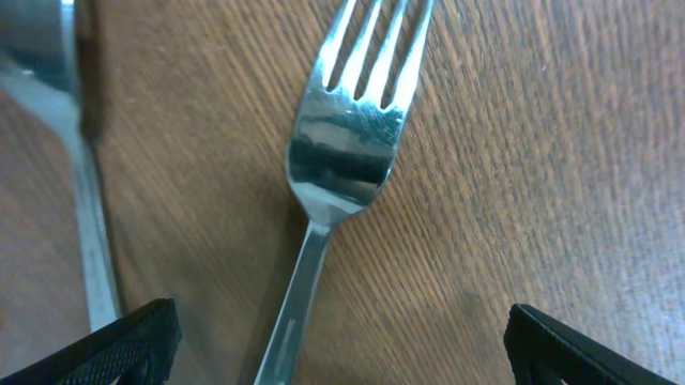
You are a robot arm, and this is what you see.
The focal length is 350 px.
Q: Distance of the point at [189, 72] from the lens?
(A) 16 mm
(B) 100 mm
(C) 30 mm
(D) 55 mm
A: (B) 100 mm
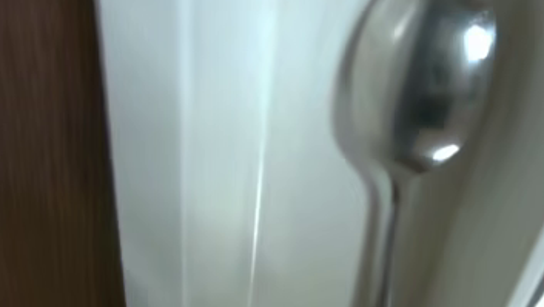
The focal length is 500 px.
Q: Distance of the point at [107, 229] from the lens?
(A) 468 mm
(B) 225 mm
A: (B) 225 mm
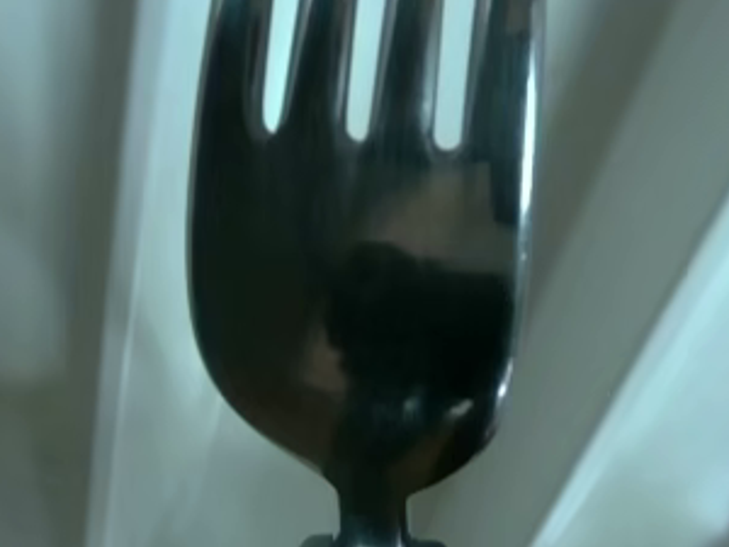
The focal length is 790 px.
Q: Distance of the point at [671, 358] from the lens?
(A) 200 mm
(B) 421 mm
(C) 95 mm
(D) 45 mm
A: (A) 200 mm
